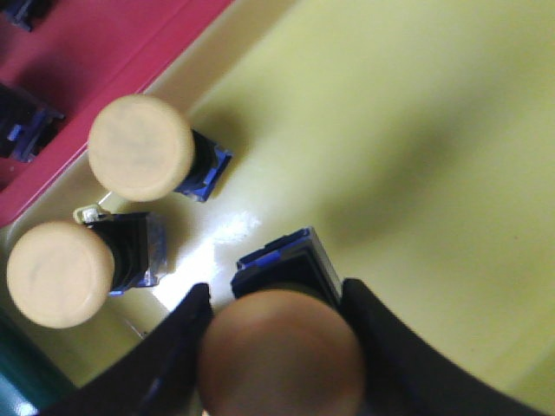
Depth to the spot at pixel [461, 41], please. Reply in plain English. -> Looks like 9 in.
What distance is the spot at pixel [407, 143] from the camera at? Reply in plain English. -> Around 9 in.
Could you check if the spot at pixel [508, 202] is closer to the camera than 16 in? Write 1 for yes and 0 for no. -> 1
